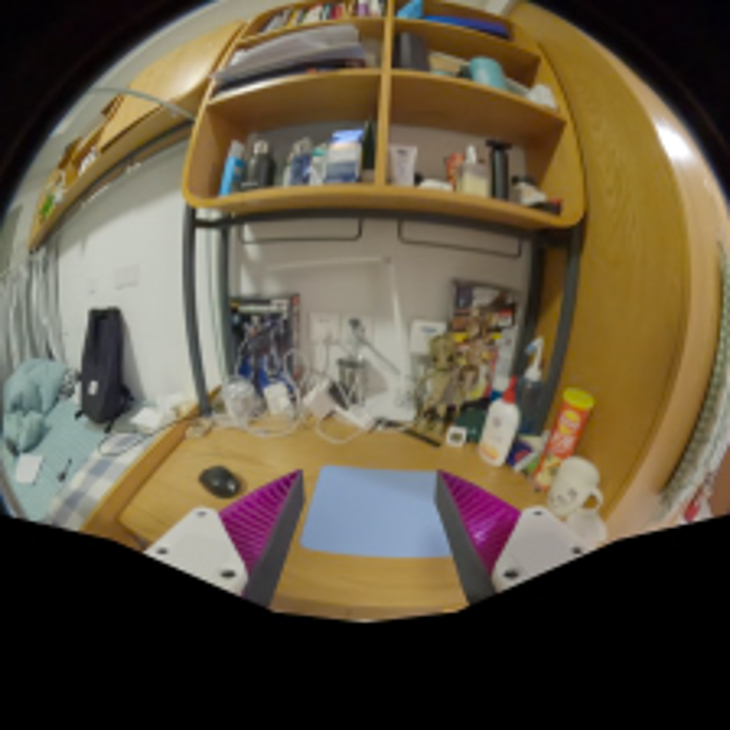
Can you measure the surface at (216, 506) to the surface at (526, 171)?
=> roughly 43 inches
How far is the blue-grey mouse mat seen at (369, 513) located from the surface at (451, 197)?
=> roughly 22 inches
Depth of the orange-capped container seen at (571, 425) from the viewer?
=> roughly 17 inches
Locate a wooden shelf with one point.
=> (386, 203)
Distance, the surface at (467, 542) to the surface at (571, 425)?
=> roughly 19 inches
